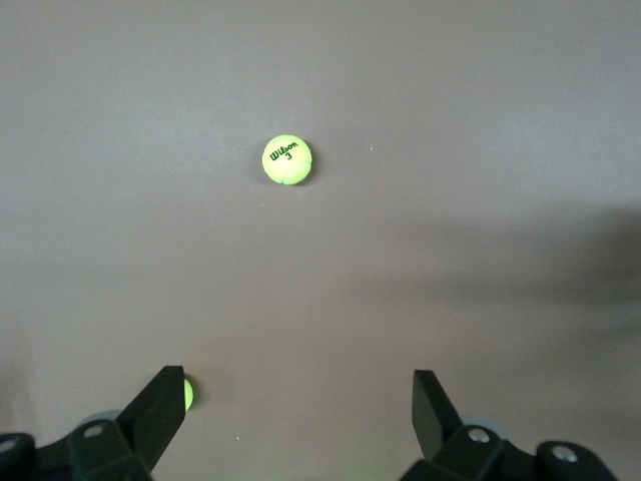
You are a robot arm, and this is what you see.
(1) What's the depth of the spot at pixel (235,346) in this frame?
Solution: 25.0 inches
(2) how far away is the spot at pixel (471,347) from the camera in this shot
Solution: 24.4 inches
(3) Can you tell how far the spot at pixel (553,402) is from the camera?
Solution: 24.8 inches
(4) does the camera sit more than 50 inches from the spot at pixel (559,17)
Write 1 for yes and 0 for no.
Solution: 0
(5) Camera-to-spot at pixel (226,96) range?
Solution: 22.4 inches
(6) Quick check: how far is the spot at pixel (226,96) from the spot at pixel (471,347)?
Solution: 21.2 inches
(7) What's the camera depth reading for the spot at pixel (146,282)?
Solution: 24.5 inches
(8) If I'm looking through this camera, how far away is the spot at pixel (196,39)?
Solution: 21.9 inches
